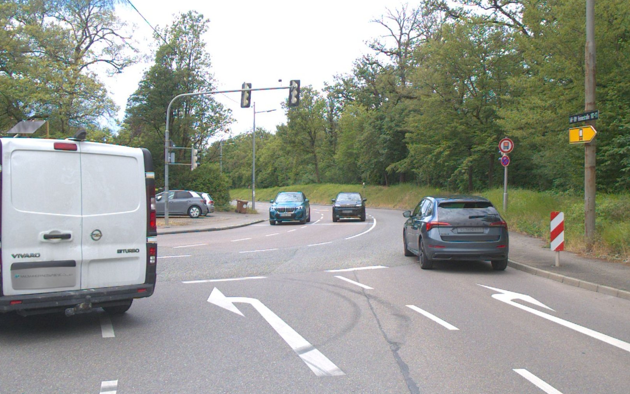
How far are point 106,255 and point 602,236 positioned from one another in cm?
1179

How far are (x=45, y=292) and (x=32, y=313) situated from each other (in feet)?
0.73

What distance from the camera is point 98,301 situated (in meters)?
6.29

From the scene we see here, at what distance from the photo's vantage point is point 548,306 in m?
8.58

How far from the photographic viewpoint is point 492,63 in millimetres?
43288

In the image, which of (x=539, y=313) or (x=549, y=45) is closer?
(x=539, y=313)

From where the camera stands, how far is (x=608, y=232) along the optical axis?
1403 cm

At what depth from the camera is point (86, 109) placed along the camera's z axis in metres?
35.4

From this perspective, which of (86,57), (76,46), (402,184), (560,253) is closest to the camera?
(560,253)

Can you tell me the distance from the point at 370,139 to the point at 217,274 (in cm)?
6452

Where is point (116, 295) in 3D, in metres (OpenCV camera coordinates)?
(-2.04, 0.96, 6.47)

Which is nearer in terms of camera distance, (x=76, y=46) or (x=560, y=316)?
(x=560, y=316)

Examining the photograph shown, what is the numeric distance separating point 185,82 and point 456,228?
36206 millimetres

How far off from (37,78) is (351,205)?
20.5 m

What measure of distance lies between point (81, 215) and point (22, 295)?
35.0 inches

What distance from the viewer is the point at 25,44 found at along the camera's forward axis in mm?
37346

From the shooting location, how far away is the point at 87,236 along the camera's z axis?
246 inches

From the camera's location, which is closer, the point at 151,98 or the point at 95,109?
the point at 95,109

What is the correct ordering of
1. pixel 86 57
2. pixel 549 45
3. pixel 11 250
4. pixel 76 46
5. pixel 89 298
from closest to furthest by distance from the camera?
pixel 11 250 → pixel 89 298 → pixel 549 45 → pixel 86 57 → pixel 76 46

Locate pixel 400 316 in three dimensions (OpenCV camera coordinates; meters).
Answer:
(1.05, 1.39, 7.68)

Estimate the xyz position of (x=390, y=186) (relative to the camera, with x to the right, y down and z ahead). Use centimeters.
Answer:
(793, -111, 6613)

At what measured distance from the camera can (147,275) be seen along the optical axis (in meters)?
6.75

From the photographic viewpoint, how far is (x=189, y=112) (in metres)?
48.0
